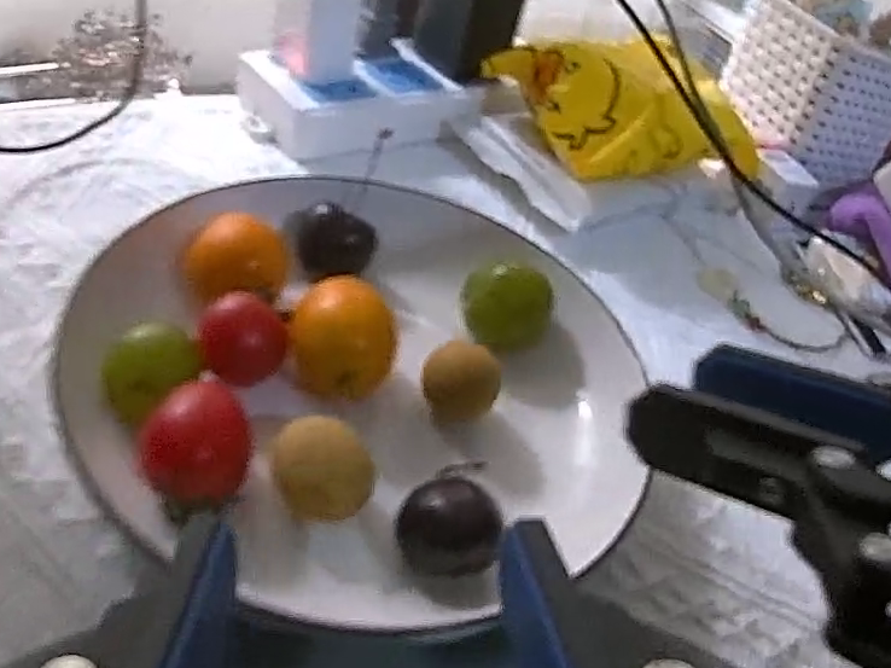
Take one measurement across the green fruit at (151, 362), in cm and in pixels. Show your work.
Physical size: about 2.9 cm
Opposite edges: (106, 399), (186, 334)
Size in the image = sqrt((186 - 106)^2 + (399 - 334)^2) = 103 px
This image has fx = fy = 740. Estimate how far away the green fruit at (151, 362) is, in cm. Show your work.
Distance = focal length * physical size / size in the image = 740 * 2.9 / 103 = 20.8 cm
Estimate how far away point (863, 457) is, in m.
0.112
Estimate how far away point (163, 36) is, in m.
1.636
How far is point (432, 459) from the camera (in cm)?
21.8
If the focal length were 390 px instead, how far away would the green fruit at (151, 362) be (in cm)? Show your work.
Distance = focal length * physical size / size in the image = 390 * 2.9 / 103 = 11.0 cm
